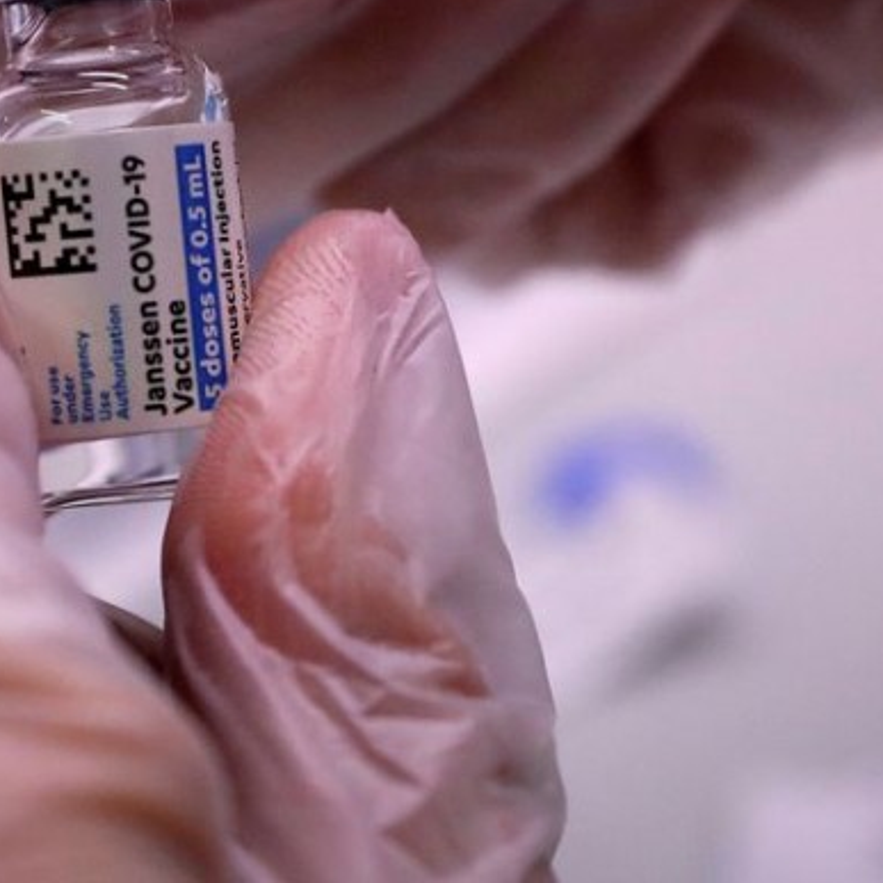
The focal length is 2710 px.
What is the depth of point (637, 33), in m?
0.21
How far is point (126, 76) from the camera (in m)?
0.17
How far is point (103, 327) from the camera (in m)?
0.16
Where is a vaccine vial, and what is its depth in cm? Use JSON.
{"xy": [108, 190], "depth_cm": 15.4}
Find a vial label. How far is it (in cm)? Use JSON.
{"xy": [119, 272], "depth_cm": 15.5}
